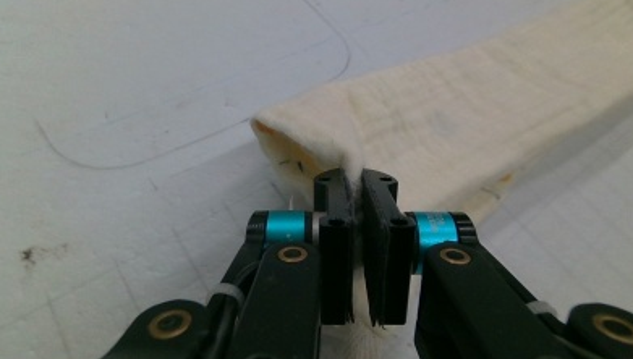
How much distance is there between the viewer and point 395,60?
0.189 meters

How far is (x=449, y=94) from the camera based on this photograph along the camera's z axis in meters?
0.165

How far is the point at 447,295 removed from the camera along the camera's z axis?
63 millimetres

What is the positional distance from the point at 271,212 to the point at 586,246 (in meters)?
0.141

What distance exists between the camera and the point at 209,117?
0.493 ft

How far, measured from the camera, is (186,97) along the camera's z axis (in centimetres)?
15.4

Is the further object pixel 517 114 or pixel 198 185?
pixel 517 114

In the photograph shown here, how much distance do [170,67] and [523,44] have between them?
180mm

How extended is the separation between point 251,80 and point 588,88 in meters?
0.170

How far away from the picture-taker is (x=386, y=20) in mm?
206

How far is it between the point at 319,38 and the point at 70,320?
16.4cm

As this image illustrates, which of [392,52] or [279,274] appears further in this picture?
[392,52]

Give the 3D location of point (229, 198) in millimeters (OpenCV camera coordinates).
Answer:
(-33, 7, 132)

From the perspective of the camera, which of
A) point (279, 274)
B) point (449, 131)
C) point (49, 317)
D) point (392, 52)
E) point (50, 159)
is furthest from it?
point (392, 52)

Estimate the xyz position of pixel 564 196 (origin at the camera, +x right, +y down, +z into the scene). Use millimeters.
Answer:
(113, 8, 158)

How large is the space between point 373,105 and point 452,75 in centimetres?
5.0

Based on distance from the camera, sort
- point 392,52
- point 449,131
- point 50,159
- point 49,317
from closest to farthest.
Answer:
point 49,317, point 50,159, point 449,131, point 392,52

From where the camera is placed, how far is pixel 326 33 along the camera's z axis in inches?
7.55

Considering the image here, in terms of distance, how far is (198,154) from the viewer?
140 millimetres

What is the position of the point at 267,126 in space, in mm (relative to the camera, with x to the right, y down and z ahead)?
(-17, -18, 121)

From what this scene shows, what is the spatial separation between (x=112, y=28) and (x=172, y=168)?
0.286ft

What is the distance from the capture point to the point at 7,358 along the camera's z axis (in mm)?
97

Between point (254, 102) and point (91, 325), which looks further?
point (254, 102)
